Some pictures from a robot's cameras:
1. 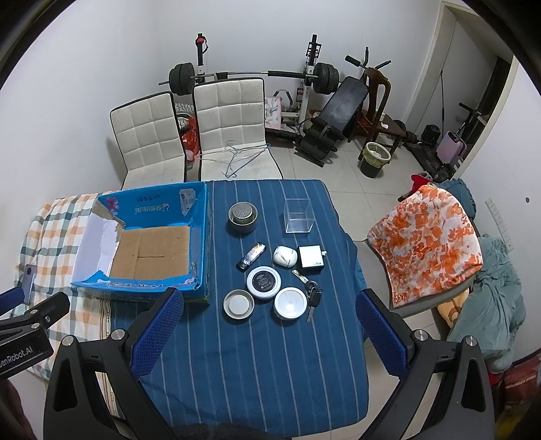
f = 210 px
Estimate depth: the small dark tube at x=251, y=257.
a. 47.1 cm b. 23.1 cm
a. 47.1 cm
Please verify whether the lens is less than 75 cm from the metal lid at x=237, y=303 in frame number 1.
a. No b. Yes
b. Yes
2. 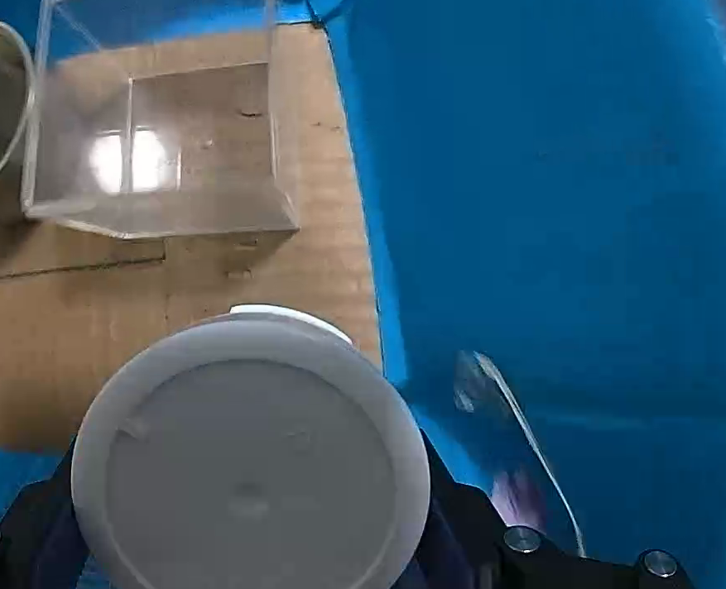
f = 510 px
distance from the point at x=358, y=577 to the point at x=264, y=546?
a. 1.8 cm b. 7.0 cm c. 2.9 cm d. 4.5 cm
a. 1.8 cm
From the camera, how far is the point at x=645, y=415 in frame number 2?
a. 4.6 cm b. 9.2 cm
b. 9.2 cm
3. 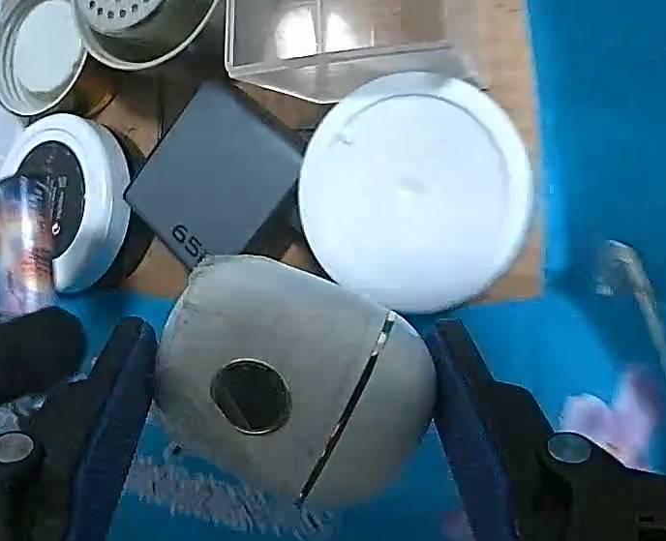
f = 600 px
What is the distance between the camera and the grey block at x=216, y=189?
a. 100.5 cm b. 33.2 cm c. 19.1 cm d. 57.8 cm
c. 19.1 cm
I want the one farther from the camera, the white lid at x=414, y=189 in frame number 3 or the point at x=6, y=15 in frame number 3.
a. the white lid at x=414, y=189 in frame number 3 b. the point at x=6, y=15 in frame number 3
b. the point at x=6, y=15 in frame number 3
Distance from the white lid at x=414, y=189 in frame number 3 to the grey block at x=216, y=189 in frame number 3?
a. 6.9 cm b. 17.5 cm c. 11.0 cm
a. 6.9 cm
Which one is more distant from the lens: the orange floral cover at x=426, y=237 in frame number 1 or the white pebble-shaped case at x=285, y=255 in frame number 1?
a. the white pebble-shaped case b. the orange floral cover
b. the orange floral cover
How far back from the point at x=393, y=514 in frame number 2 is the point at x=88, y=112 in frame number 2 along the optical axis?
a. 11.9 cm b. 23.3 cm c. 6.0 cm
c. 6.0 cm
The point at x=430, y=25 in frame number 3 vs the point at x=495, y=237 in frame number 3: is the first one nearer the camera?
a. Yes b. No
b. No
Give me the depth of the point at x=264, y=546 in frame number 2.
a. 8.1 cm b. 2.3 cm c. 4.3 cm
a. 8.1 cm
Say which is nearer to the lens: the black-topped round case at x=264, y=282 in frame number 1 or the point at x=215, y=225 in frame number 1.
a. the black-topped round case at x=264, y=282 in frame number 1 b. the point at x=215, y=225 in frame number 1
a. the black-topped round case at x=264, y=282 in frame number 1
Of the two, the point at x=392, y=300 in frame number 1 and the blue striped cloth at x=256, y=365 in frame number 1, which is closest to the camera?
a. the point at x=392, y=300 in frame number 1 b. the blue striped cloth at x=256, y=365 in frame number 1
b. the blue striped cloth at x=256, y=365 in frame number 1
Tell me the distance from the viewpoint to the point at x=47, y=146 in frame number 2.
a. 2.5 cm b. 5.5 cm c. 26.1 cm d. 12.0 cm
d. 12.0 cm
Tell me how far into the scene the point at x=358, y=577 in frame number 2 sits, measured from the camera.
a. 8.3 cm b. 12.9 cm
a. 8.3 cm
